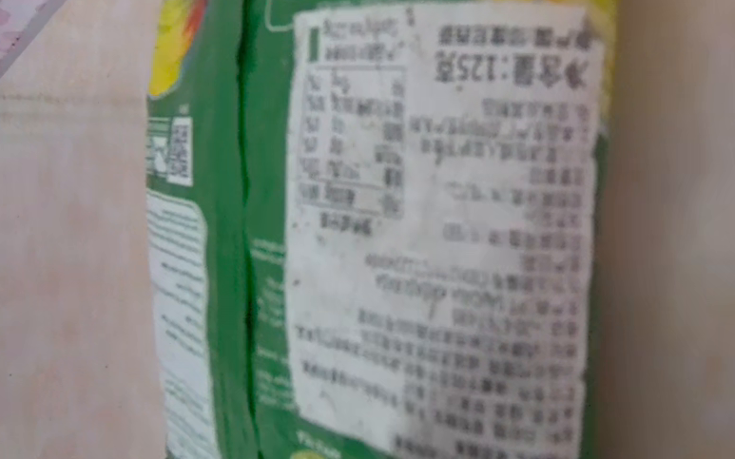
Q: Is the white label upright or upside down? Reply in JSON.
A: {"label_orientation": "upside down"}
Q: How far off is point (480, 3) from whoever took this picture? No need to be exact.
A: 3 inches
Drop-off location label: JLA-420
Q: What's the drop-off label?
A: The drop-off label is JLA-420.
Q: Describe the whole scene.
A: A green packet with some yellow on it lies on a pale pinkish-beige surface. A large white sticker printed with Chinese text and a small table covers much of it, and a QR code is to the left. The view is blurry.
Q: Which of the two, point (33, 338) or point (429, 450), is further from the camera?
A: point (33, 338)
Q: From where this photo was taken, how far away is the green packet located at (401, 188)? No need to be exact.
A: 3 inches
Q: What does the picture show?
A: It shows a blurry close-up of the back of a green packet with a large white label covered in Chinese text.
